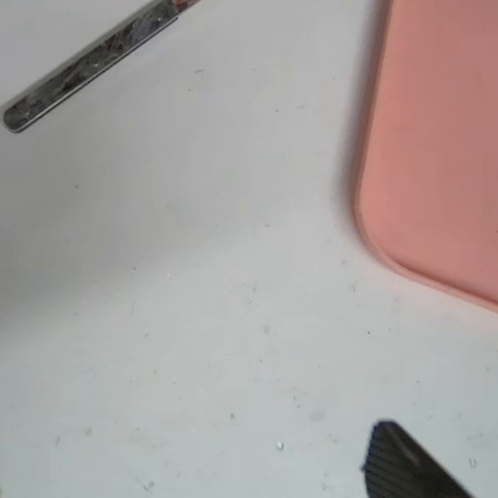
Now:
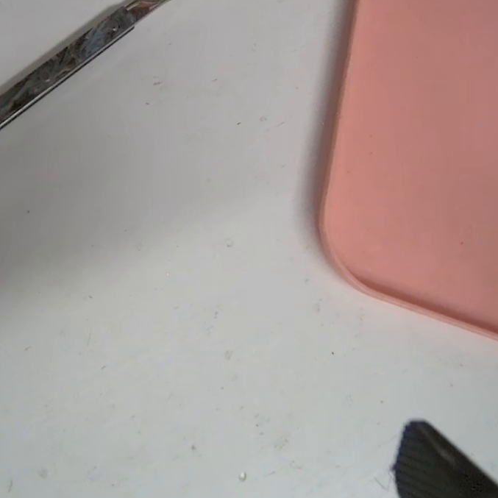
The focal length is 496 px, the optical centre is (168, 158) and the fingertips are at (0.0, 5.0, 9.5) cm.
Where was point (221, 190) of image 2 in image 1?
[260, 172]
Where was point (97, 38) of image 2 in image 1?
[143, 27]
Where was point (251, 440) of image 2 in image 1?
[288, 412]
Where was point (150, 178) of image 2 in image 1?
[192, 159]
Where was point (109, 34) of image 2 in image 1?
[154, 24]
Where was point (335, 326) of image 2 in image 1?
[371, 306]
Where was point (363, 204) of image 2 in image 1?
[399, 191]
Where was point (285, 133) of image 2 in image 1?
[322, 121]
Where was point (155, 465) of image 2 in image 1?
[195, 430]
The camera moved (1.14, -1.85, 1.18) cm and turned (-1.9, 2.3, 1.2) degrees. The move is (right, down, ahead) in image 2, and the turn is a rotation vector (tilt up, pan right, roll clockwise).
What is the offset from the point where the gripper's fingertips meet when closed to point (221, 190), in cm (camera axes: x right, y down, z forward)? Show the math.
In image 1: (260, 172)
Lens distortion: small
Corrected for the turn = (260, 172) rotated by (1.9, -2.3, -1.2) degrees = (240, 154)
Disparity in y = 154 - 190 = -36 px
Pixels from centre = 154 - 158 = -4 px
Depth = (focal length * move down - pixels from centre * move ahead) / disparity = (496 * (-1.85) - (-4) * 1.18) / (-36) = (-917.6 - (-4.72)) / (-36) = -912.88 / (-36) = 25.4 cm
Right of the camera = (x - centre x) * depth / focal length = (221 - 168) * 25.4 / 496 = 2.7 cm
Down from the camera = (y - centre y) * depth / focal length = (190 - 158) * 25.4 / 496 = 1.6 cm
Offset = (right, down, depth) - fingertips = (2.7, 1.6, 25.4) - (0.0, 5.0, 9.5) = (2.7, -3.4, 15.9) cm
Between the fingers? no
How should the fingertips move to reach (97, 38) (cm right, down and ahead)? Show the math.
In image 1: (143, 27)
Lens distortion: small
Corrected for the turn = (143, 27) rotated by (1.9, -2.3, -1.2) degrees = (120, 10)
Disparity in y = 10 - 38 = -28 px
Pixels from centre = 10 - 158 = -148 px
Depth = (focal length * move down - pixels from centre * move ahead) / disparity = (496 * (-1.85) - (-148) * 1.18) / (-28) = (-917.6 - (-174.64)) / (-28) = -742.96 / (-28) = 26.5 cm
Right of the camera ≈ -3.8 cm
Down from the camera ≈ -6.0 cm
Offset = (right, down, depth) - fingertips = (-3.8, -6.0, 26.5) - (0.0, 5.0, 9.5) = (-3.8, -11.0, 17.0) cm
Between the fingers? no
